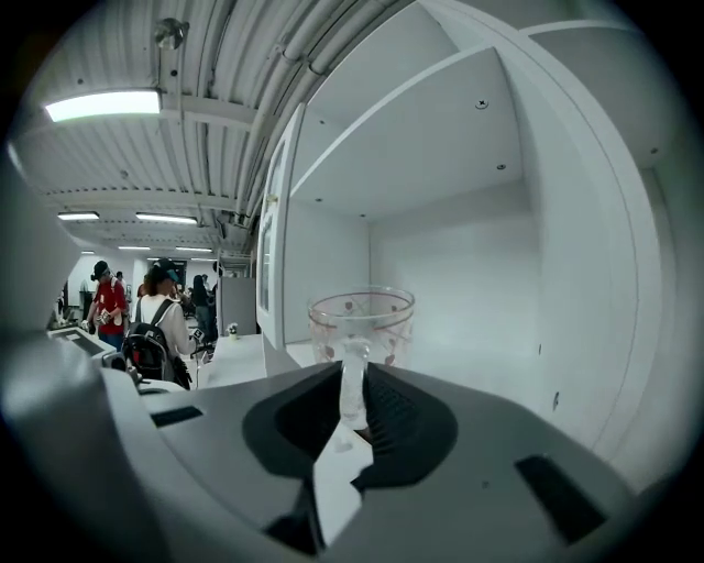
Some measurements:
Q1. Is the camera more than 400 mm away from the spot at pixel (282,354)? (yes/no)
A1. yes

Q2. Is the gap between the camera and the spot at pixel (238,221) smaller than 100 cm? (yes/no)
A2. no

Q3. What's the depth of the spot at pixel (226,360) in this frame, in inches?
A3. Looks like 47.1 in.

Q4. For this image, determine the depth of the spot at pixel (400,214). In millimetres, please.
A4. Estimated at 386 mm.

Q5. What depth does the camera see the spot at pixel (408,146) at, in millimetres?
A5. The camera is 180 mm from the spot at pixel (408,146).

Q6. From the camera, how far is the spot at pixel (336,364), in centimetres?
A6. Its depth is about 10.1 cm.

